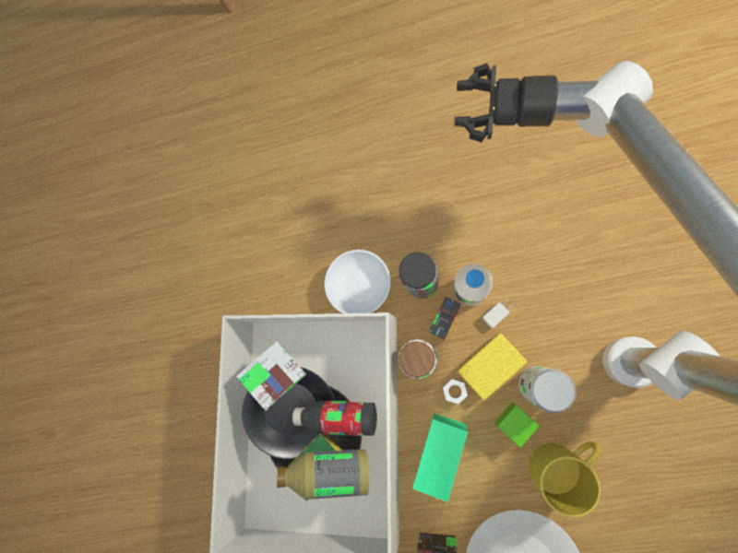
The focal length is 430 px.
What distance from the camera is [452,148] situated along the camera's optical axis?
875 mm

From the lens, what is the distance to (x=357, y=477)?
66.7cm

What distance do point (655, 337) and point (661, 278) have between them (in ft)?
0.348

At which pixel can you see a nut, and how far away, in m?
(449, 396), 0.778 m

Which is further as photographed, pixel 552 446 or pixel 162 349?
pixel 162 349

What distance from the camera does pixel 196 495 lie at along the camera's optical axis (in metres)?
0.850

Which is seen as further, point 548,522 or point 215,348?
point 215,348

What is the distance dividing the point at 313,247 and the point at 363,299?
0.502 feet

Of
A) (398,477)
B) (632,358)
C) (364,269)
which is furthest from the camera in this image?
(364,269)

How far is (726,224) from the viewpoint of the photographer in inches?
16.91

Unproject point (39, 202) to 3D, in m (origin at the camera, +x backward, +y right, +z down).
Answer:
(-1.033, -0.790, -0.178)

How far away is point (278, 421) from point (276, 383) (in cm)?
9.6

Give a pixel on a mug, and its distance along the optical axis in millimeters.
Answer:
(566, 477), 739 millimeters

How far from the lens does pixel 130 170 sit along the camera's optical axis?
3.290 ft

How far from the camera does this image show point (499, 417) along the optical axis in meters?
0.770

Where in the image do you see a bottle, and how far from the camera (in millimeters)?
(327,475), 661 millimeters

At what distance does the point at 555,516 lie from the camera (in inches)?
28.95

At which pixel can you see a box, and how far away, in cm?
[445,318], 74.5 cm

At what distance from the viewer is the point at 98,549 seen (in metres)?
0.866

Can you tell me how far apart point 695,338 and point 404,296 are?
455mm

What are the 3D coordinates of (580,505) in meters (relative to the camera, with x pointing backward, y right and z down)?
(-0.667, 0.328, 0.355)
